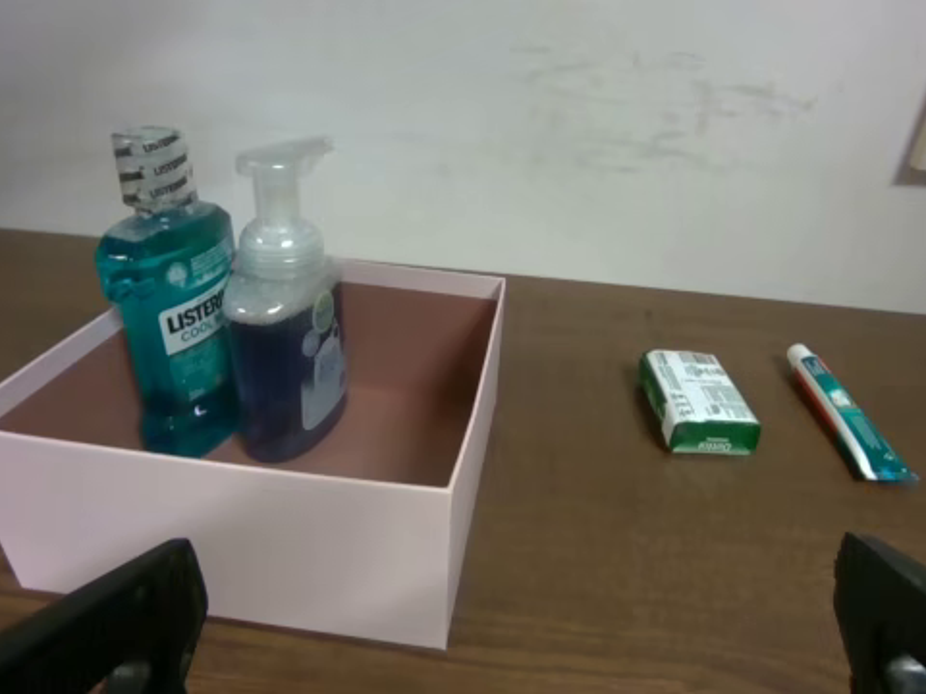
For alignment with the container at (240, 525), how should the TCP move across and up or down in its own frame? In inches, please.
Left 3.9 inches, then down 3.4 inches.
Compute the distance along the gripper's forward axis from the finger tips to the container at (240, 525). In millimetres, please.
~111 millimetres.
